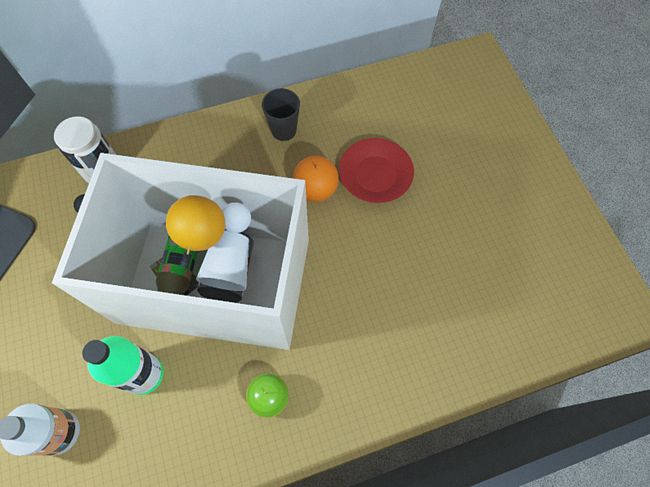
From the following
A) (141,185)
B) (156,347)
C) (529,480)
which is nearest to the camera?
(529,480)

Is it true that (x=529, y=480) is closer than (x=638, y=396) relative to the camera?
Yes

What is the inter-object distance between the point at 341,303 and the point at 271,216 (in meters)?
0.193

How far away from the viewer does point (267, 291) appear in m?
0.885

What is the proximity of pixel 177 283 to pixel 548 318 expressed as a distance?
2.065 ft

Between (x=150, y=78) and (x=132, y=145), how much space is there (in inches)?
11.92

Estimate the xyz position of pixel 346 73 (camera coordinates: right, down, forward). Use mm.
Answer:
(45, -359, 1074)

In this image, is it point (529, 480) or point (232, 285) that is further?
point (232, 285)

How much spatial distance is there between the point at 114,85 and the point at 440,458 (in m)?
1.157

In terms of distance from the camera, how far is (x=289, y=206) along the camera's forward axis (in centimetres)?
78.6

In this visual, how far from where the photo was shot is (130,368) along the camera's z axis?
69.9 cm

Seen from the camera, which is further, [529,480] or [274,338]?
[274,338]

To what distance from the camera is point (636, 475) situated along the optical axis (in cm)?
135.5

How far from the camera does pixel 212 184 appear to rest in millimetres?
755

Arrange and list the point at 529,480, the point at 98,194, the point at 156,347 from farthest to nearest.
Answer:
the point at 156,347
the point at 98,194
the point at 529,480

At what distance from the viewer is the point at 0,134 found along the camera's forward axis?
2.872 ft

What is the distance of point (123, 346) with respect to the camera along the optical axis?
2.285 feet

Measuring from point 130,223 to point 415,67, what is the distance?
0.661 meters

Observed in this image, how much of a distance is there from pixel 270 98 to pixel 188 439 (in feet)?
2.006

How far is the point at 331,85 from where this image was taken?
106.1 centimetres

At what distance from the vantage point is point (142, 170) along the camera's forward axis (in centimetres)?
74.8

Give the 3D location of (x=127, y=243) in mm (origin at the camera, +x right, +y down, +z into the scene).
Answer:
(-329, 1, 846)

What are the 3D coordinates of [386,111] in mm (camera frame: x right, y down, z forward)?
(125, -269, 1036)
